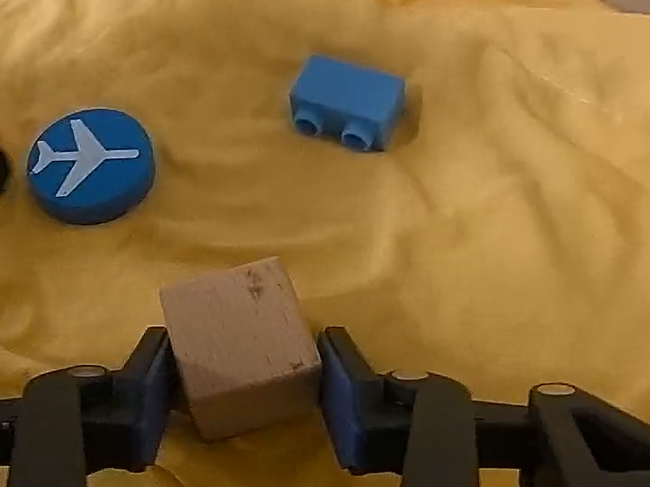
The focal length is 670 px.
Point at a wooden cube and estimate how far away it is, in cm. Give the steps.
Location: (241, 345)
Edges: (177, 366), (309, 329)
Apparent size = sqrt((309 - 177)**2 + (366 - 329)**2) = 137 px
Real size ~ 2.6 cm
Depth = focal length * real size / apparent size = 670 * 2.6 / 137 = 12.7 cm
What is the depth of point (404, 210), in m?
0.185
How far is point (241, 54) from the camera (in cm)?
22.7
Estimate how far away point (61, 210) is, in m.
0.189
